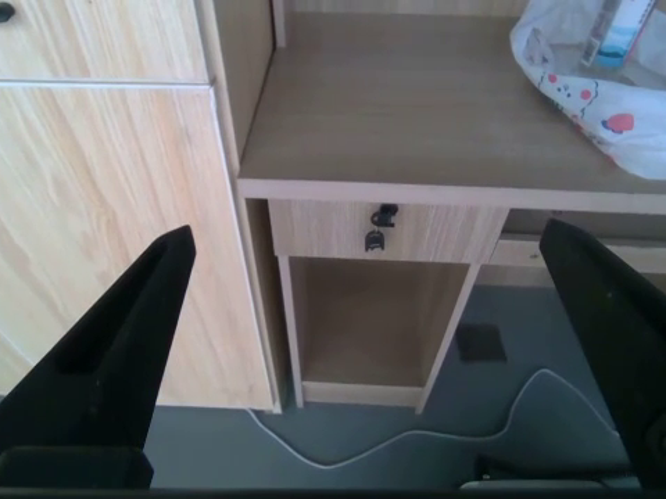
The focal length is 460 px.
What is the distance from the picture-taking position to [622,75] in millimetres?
598

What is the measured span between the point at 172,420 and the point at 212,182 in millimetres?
723

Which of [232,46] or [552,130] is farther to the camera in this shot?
[552,130]

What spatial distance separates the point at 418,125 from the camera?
586 mm

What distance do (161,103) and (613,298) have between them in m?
0.435

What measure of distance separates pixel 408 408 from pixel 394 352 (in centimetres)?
14.2

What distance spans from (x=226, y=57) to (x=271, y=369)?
578 millimetres

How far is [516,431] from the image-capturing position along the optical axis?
1016 millimetres

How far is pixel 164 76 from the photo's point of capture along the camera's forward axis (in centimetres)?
41.9

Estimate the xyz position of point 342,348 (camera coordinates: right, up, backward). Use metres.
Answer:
(0.019, -0.224, -1.015)

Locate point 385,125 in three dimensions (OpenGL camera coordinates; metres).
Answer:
(0.065, 0.156, -0.585)

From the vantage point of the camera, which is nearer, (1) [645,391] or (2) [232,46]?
(1) [645,391]

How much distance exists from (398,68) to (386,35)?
107mm

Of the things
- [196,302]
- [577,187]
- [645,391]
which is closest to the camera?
[645,391]

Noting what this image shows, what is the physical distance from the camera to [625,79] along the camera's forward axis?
590 mm

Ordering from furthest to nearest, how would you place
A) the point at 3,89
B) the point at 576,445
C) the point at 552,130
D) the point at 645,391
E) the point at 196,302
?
the point at 576,445 → the point at 196,302 → the point at 552,130 → the point at 3,89 → the point at 645,391

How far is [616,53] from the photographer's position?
0.590 m

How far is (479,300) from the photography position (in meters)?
1.228

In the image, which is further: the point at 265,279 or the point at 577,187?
the point at 265,279

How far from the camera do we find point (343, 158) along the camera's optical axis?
538mm

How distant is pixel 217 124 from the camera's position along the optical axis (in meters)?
0.456

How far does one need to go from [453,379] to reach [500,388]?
0.110 m

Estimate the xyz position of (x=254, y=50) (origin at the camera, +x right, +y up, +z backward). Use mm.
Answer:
(-98, 245, -567)
